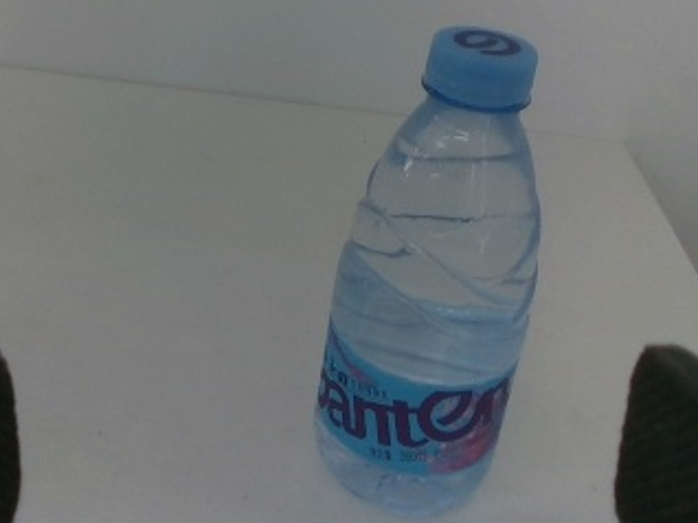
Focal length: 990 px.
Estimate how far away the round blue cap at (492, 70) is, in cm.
28.0
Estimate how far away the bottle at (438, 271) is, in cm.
31.1
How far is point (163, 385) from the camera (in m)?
0.393
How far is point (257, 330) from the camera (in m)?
0.433
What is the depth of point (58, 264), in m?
0.459
